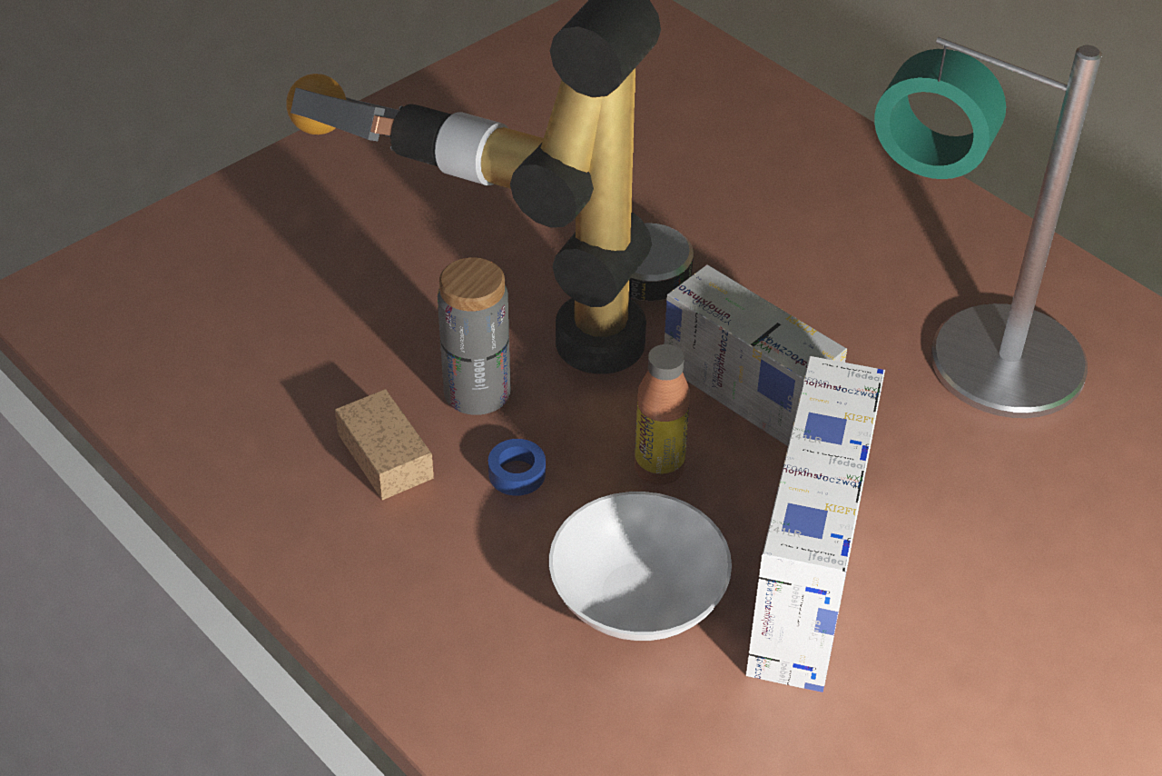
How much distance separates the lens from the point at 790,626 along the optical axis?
1353mm

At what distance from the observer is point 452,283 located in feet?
4.98

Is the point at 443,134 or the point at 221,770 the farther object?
the point at 443,134

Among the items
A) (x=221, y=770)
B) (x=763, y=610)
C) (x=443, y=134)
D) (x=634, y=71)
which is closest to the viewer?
(x=221, y=770)

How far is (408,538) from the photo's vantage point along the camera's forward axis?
1510mm

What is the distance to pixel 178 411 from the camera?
161.2 cm

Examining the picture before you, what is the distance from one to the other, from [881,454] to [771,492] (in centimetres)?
11.3

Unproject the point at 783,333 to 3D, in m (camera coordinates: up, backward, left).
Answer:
(0.048, -1.557, -0.180)

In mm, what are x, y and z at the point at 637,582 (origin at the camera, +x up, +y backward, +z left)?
(-163, -1474, -48)

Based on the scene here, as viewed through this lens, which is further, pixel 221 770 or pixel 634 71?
pixel 634 71

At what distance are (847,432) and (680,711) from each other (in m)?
0.26

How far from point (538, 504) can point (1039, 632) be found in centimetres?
43.7

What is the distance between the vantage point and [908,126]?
157.4cm

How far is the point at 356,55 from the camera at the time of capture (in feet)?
10.99

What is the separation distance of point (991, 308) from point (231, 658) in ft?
3.06

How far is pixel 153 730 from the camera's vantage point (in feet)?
4.22

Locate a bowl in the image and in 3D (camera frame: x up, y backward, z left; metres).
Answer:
(640, 565), at (-0.151, -1.486, -0.050)

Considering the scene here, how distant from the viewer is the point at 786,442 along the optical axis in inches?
62.41

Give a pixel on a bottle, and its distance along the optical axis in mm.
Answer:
(662, 417), 1492 mm
